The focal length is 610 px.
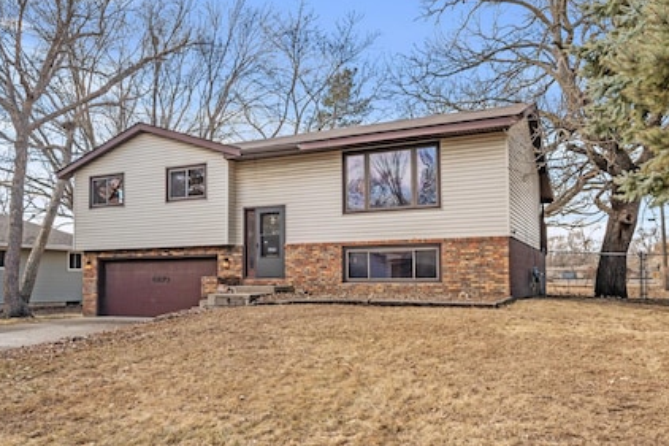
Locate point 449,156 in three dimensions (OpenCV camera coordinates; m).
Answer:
(2.50, -1.47, 13.37)

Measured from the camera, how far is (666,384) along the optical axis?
6.10 metres

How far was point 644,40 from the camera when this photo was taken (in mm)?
6098

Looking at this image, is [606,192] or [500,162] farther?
[606,192]

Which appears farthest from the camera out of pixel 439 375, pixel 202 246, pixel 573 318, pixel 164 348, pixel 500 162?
pixel 202 246

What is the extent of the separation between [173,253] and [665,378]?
12.7m

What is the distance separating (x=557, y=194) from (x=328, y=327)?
13.1m

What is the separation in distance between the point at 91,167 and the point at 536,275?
13.0 metres

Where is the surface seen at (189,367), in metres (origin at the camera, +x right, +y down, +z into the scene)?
(-1.72, 1.70, 7.16)

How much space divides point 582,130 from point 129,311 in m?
12.5

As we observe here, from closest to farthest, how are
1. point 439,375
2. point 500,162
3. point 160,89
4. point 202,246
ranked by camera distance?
point 439,375, point 500,162, point 202,246, point 160,89

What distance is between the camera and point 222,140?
27.2 metres

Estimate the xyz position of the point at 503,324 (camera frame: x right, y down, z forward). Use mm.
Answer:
(2545, 1528, 9386)

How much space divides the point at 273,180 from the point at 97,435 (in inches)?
420

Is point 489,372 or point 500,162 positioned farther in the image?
point 500,162

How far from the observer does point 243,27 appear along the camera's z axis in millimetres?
26236

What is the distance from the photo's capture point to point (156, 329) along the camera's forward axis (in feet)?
34.1

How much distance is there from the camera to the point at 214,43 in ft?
83.7

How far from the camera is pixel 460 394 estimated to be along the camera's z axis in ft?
19.2

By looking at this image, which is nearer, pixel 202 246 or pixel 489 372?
pixel 489 372

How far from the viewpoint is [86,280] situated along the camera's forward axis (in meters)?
17.3

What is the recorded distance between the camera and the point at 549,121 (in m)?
16.5

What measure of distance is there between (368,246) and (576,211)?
30.9 ft
